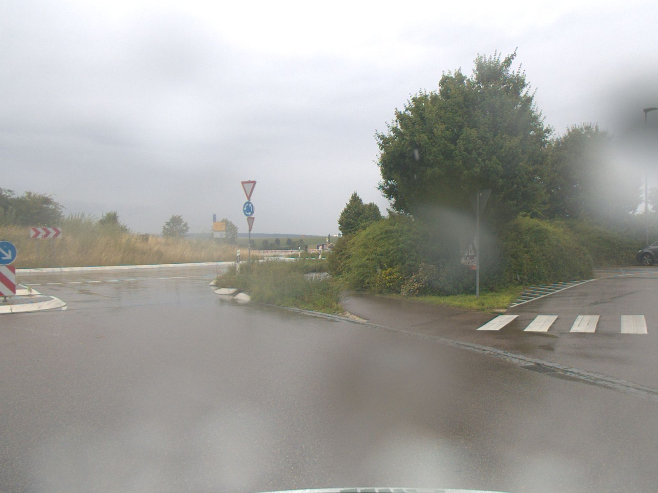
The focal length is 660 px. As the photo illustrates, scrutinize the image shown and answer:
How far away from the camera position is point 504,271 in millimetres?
19142

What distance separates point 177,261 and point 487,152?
26.8 meters

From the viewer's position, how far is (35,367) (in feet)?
29.4

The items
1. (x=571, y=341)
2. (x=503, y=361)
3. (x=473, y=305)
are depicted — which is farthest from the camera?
(x=473, y=305)

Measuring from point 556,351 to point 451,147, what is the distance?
8.37m

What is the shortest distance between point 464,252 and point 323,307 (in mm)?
4965

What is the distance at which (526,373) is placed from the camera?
794 centimetres

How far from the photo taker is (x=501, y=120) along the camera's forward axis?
17352mm

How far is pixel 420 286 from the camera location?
19.1 metres

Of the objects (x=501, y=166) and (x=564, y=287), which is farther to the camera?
(x=564, y=287)

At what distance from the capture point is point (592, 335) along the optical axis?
1048 cm

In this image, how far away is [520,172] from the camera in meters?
16.8

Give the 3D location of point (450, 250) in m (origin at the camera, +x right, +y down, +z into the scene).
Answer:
(3.53, 0.11, 19.03)

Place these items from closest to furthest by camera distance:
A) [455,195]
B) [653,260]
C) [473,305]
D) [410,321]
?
1. [410,321]
2. [473,305]
3. [455,195]
4. [653,260]

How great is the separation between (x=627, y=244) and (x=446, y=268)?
63.5ft

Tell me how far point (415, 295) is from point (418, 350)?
9.30 m

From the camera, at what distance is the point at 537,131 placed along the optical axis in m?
18.9

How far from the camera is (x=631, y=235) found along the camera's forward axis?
32485mm

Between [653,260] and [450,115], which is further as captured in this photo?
[653,260]

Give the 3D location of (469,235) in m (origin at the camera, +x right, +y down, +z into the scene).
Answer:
(4.37, -0.34, 20.52)

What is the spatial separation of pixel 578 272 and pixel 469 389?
16691mm

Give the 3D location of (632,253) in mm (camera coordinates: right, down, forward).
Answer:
(15739, 354, 33756)

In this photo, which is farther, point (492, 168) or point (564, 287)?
point (564, 287)
